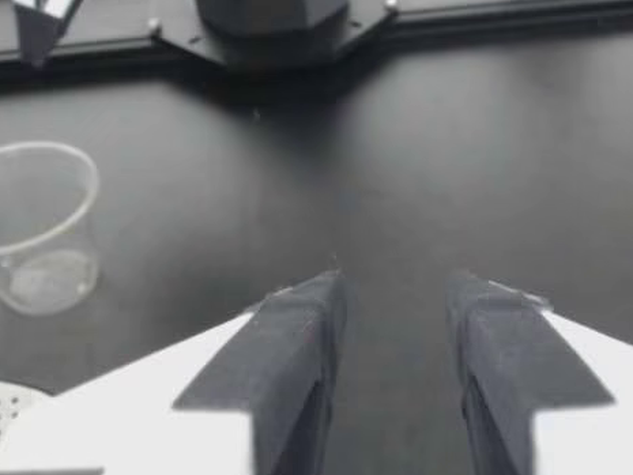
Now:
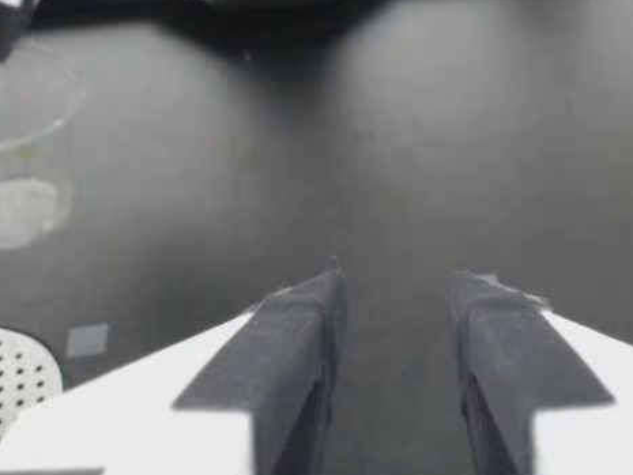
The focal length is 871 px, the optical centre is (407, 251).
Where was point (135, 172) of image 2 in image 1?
[149, 227]
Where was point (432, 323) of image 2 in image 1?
[442, 373]
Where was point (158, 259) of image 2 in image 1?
[172, 312]
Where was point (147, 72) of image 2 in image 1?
[160, 131]
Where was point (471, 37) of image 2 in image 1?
[474, 93]
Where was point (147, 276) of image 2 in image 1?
[162, 330]
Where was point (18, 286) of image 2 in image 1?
[35, 341]
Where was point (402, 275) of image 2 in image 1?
[411, 326]
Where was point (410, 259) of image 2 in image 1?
[419, 310]
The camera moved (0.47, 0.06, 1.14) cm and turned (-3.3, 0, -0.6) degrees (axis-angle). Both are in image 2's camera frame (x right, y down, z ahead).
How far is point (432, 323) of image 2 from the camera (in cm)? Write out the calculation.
In image 1: (442, 373)
Lens distortion: small
Without the rotation = (442, 373) rotated by (3.3, 0, 0.6) degrees = (441, 323)
Parallax in x = 441 - 432 = 9 px, too small to triangulate
Estimated depth ≈ 45.3 cm
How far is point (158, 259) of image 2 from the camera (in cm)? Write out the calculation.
In image 1: (172, 312)
Lens distortion: small
Without the rotation = (172, 312) rotated by (3.3, 0, 0.6) degrees = (172, 259)
Parallax in x = 172 - 158 = 14 px
Pixels from centre = 172 - 407 = -235 px
Depth = (focal length · move right - pixels from centre · move ahead) / parallax = (871 · 0.47 - (-235) · 1.14) / 14 = (409.37 - (-267.9)) / 14 = 677.27 / 14 = 48.4 cm
